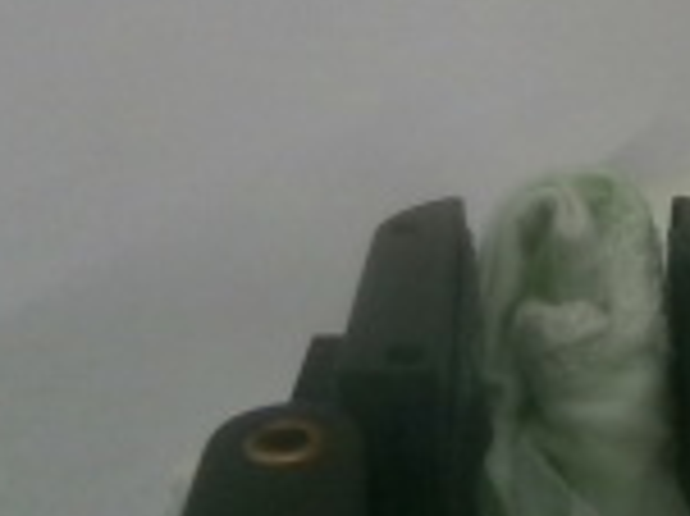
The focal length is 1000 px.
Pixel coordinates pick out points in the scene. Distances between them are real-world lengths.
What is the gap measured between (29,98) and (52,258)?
0.030 metres

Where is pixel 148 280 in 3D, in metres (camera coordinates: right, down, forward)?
(-0.028, 0.003, 0.151)

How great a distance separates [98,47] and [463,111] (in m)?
0.063

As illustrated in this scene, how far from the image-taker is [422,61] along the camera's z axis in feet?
0.591

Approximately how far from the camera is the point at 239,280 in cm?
15.2

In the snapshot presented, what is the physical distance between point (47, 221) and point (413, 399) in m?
0.093

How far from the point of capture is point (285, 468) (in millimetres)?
70

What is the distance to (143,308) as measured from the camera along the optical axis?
0.148 meters

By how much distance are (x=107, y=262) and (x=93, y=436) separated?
0.027 metres

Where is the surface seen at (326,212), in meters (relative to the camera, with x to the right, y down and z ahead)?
(-0.002, -0.007, 0.161)

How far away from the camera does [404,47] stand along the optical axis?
0.181m

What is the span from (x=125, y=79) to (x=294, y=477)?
0.114m

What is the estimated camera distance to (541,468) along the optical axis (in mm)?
92

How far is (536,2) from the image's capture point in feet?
0.635

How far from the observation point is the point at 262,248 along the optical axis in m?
0.156

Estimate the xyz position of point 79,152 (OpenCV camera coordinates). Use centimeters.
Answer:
(-4.1, -1.6, 16.0)

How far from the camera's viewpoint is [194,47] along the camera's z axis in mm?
174
